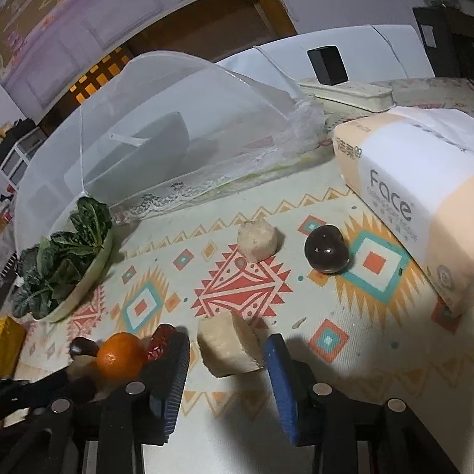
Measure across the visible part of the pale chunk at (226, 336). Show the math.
True size ≈ 3.2 cm
Endpoints: (220, 312), (236, 373)
Size in pixels = √((236 - 220)² + (373 - 312)²) = 63 px
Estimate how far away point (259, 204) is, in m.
0.22
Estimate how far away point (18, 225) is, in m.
0.43
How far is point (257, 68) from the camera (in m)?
0.53
